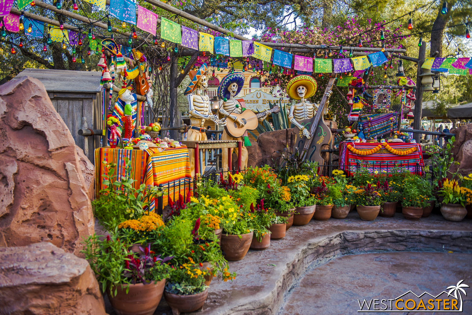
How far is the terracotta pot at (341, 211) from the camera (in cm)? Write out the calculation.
Opposite edges: (331, 211), (349, 211)
True span ≈ 28.4 cm
Apparent span = 349 - 331 = 18 px
Focal length ≈ 330 px
Depth = focal length × true span / apparent span = 330 × 28.4 / 18 = 520.7 cm
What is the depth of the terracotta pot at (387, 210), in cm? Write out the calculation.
Opposite edges: (379, 211), (395, 211)
True span ≈ 26.3 cm
Apparent span = 395 - 379 = 16 px
Depth = focal length × true span / apparent span = 330 × 26.3 / 16 = 542.4 cm
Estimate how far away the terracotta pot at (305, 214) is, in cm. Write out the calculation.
Opposite edges: (292, 224), (315, 204)
True span ≈ 43.6 cm
Apparent span = √((315 - 292)² + (224 - 204)²) = 30 px
Depth = focal length × true span / apparent span = 330 × 43.6 / 30 = 479.6 cm
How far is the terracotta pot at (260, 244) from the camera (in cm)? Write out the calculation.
Opposite edges: (251, 241), (270, 241)
True span ≈ 21.5 cm
Apparent span = 270 - 251 = 19 px
Depth = focal length × true span / apparent span = 330 × 21.5 / 19 = 373.4 cm
